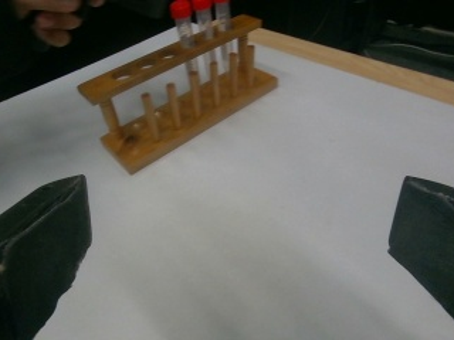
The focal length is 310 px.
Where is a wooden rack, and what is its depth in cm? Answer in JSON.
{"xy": [141, 140], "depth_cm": 35.0}
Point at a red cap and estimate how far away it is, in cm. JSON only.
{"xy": [182, 14], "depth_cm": 32.0}
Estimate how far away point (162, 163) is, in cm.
34.3
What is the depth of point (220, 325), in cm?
21.9
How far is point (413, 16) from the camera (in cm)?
182.3
